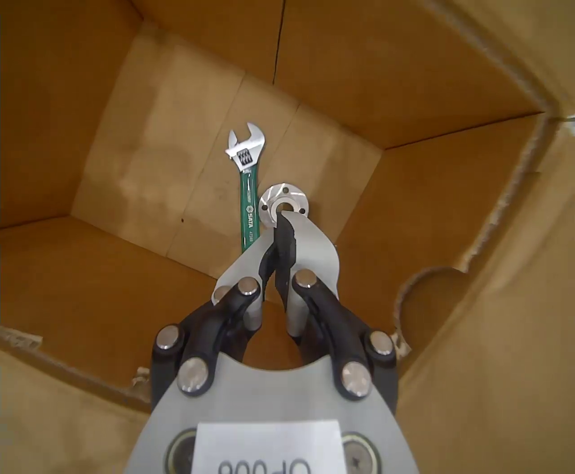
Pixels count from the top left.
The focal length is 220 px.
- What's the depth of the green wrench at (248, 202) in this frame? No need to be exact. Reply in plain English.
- Depth: 24 cm.
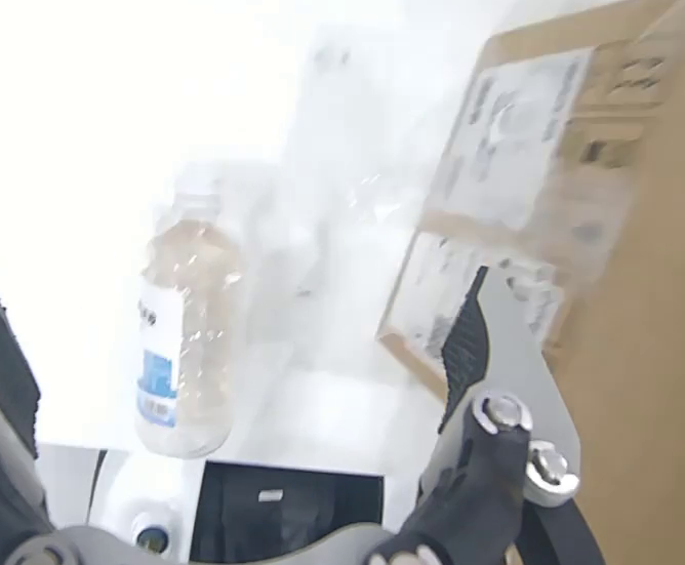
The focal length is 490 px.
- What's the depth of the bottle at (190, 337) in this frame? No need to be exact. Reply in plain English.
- Depth: 29 cm.
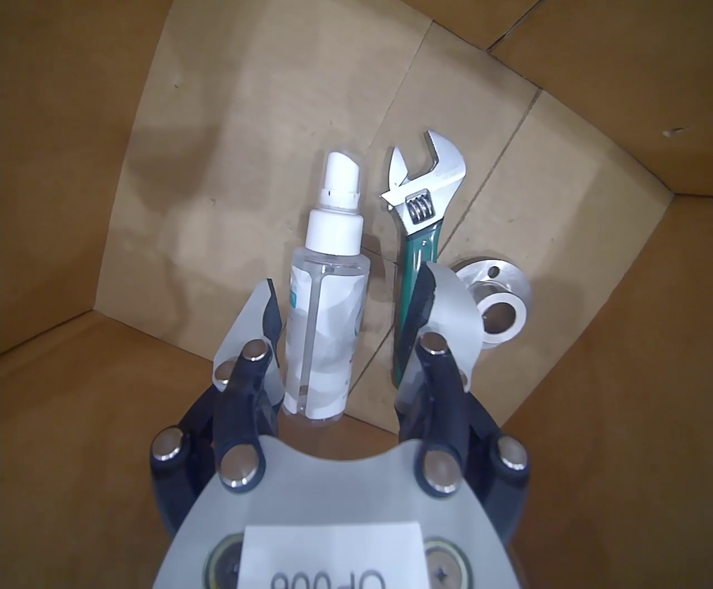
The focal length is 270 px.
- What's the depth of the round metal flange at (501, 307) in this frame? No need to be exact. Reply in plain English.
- Depth: 15 cm.
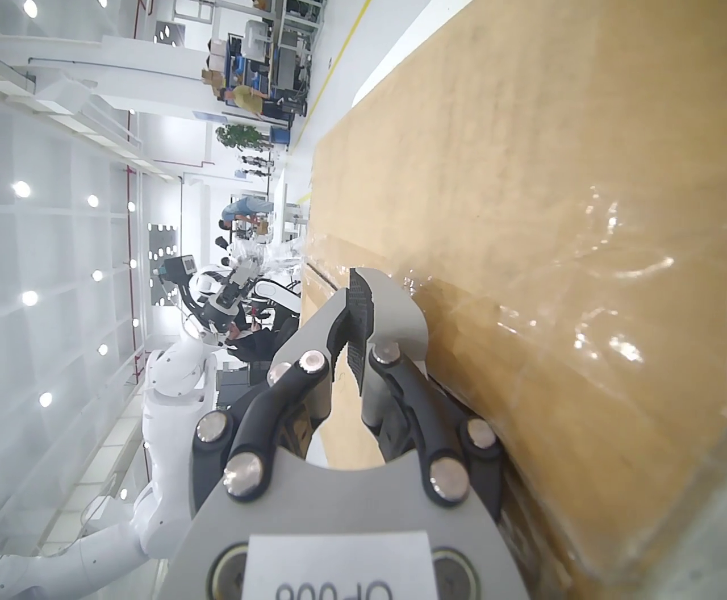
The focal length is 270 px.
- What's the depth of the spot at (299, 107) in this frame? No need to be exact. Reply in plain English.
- Depth: 482 cm.
